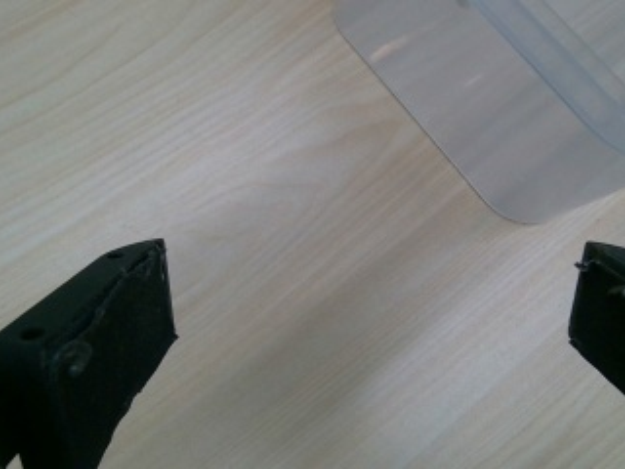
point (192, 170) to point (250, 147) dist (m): 0.03
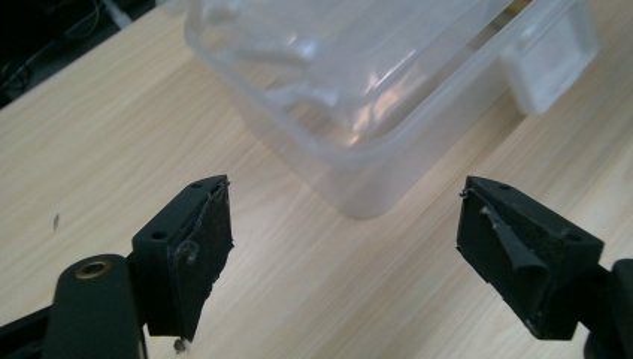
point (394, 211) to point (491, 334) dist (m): 0.10
